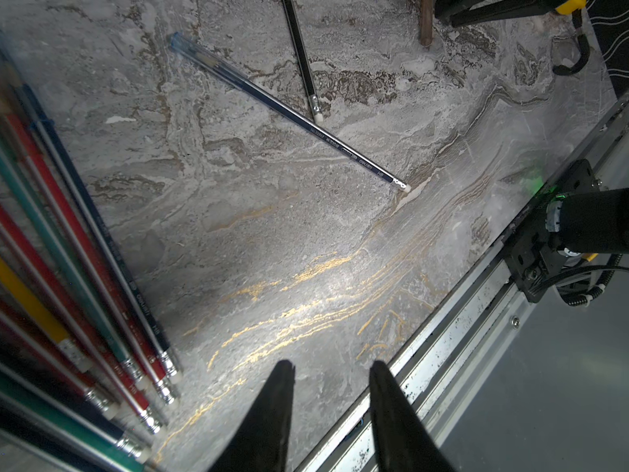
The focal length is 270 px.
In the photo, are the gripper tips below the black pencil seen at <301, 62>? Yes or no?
Yes

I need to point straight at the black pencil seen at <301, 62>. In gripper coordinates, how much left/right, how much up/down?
Left 2.3 cm and up 10.1 cm

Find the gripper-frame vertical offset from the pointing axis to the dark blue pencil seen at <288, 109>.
Up 7.1 cm

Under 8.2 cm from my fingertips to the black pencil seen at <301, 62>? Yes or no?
No

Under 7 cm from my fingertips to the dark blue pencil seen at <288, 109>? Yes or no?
No

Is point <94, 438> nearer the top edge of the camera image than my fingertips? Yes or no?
No

